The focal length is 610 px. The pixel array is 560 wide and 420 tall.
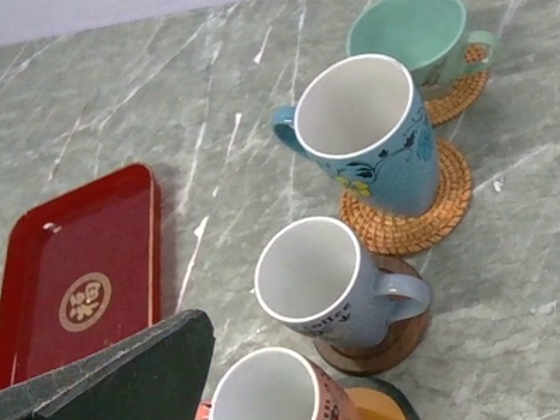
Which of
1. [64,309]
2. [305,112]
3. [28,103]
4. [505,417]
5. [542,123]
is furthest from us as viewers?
[28,103]

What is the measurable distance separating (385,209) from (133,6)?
489 millimetres

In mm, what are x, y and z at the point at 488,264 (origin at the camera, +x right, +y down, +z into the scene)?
(144, 37, 405)

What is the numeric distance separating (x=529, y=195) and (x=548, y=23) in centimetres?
16.7

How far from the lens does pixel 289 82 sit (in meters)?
0.603

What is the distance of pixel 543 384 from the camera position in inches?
13.68

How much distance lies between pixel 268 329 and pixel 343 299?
0.145 meters

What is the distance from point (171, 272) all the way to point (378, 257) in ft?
0.642

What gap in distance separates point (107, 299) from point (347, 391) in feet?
0.832

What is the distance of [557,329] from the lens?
36.0 cm

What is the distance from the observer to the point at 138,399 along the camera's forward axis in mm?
118

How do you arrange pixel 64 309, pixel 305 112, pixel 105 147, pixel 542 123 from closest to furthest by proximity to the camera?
pixel 305 112
pixel 542 123
pixel 64 309
pixel 105 147

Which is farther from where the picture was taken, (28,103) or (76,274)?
(28,103)

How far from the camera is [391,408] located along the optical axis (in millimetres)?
388

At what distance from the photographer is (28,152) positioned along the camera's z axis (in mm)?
758

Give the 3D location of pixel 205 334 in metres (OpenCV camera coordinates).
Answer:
(-0.018, 0.031, 0.156)

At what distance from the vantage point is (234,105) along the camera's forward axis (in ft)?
2.052

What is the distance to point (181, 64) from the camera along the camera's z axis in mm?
704

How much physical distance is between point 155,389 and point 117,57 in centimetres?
69.6

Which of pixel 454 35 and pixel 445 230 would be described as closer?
pixel 445 230

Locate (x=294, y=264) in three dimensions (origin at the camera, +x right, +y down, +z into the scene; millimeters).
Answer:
(10, 34, 389)

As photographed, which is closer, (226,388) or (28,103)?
(226,388)

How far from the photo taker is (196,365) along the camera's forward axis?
0.483 ft
